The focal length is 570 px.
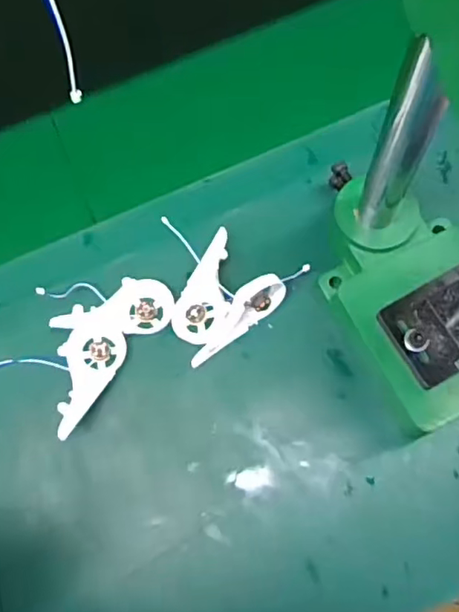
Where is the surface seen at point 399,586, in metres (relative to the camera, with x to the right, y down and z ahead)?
(0.123, 0.204, 0.408)

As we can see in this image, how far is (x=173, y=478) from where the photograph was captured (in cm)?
43.9

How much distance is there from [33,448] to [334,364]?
9.78 inches

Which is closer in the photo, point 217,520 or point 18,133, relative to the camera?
point 217,520

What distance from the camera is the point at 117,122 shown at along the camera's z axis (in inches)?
21.52

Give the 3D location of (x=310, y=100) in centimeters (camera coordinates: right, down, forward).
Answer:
(7.5, -19.0, 53.2)

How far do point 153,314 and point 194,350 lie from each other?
4.8 centimetres

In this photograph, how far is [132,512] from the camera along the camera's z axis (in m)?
0.432

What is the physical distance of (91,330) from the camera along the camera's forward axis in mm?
463

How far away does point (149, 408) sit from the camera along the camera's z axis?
45.3 cm

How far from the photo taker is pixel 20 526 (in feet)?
1.427

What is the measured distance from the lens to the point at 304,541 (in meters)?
0.421

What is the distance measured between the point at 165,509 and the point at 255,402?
10.6 cm

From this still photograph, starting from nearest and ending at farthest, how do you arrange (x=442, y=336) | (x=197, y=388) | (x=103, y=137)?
1. (x=442, y=336)
2. (x=197, y=388)
3. (x=103, y=137)

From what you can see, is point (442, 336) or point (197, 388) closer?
point (442, 336)

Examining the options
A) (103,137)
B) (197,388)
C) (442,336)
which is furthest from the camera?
(103,137)

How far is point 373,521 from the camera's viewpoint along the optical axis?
420 millimetres

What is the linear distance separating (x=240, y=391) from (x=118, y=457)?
0.108 meters

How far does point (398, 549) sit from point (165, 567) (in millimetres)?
172

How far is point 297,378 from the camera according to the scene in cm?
45.9

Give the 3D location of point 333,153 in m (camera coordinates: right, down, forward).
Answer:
(0.092, -0.134, 0.503)

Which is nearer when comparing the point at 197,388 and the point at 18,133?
the point at 197,388

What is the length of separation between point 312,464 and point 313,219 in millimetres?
204
